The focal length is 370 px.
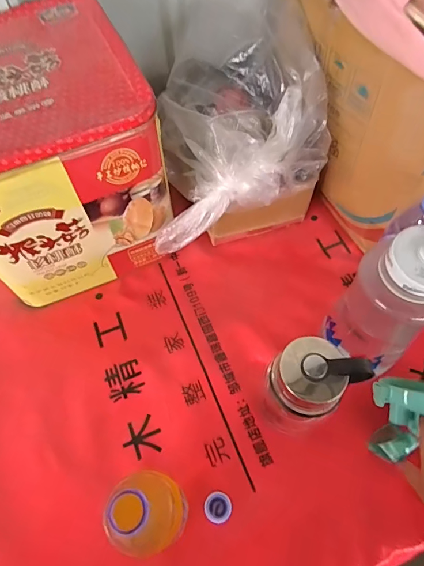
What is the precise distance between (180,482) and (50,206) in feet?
1.203

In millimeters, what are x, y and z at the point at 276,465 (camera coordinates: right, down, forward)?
(81, 231, 473)

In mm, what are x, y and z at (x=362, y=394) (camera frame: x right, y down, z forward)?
(193, 143, 480)

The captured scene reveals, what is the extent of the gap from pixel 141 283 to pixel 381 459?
0.417m

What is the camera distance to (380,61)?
16.11 inches

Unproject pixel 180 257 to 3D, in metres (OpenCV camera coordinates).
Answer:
(-0.054, -0.043, 0.632)

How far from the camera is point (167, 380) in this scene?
52.8 cm

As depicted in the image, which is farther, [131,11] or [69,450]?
[131,11]

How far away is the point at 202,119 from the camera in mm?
463

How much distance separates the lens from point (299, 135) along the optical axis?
19.07 inches

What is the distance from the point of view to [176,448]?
1.590 feet

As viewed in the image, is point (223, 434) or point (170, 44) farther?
point (170, 44)

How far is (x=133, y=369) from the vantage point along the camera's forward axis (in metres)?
0.537

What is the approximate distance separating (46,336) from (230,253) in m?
0.323

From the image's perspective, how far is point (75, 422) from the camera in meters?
0.511

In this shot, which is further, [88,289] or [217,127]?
[88,289]

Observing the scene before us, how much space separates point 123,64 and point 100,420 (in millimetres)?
445

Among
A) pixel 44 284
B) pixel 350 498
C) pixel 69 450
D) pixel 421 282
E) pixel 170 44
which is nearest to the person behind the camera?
pixel 421 282

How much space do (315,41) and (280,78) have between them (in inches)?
3.21

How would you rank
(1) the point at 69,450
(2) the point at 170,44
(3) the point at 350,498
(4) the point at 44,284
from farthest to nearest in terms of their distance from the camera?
1. (2) the point at 170,44
2. (4) the point at 44,284
3. (1) the point at 69,450
4. (3) the point at 350,498

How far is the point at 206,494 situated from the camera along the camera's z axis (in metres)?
0.455

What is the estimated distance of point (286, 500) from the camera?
0.452m

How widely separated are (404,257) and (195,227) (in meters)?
0.278
